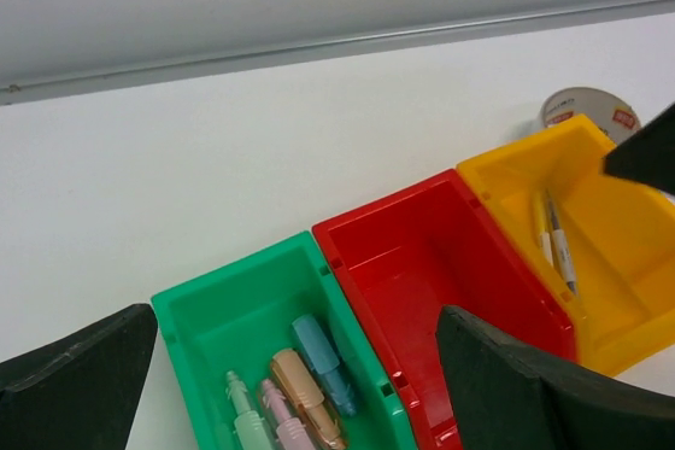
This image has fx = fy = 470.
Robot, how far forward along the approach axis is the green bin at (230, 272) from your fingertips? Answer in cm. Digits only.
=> 11.8
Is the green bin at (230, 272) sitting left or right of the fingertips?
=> left
